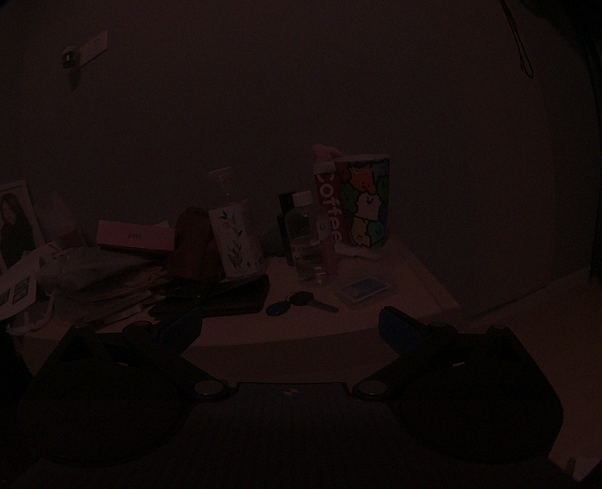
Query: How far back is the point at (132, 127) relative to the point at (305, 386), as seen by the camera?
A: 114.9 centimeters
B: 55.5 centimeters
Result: B
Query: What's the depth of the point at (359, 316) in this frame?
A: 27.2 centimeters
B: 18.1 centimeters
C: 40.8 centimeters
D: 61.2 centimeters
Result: A
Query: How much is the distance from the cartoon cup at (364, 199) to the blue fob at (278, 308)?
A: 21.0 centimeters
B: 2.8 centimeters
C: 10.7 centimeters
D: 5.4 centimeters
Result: A
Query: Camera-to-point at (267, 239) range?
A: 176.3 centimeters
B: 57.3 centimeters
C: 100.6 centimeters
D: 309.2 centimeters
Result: B
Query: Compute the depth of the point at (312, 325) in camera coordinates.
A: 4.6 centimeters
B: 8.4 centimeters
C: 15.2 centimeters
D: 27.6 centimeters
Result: D
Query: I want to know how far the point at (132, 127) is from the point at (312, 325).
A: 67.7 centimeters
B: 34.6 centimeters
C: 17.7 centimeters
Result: A
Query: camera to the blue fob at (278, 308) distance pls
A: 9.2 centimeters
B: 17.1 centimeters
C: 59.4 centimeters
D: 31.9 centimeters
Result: D
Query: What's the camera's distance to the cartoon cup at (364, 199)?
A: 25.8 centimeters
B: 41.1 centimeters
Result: B
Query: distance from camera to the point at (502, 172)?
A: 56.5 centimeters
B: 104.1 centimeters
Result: A
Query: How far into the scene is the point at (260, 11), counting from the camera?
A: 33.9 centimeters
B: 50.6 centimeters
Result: B
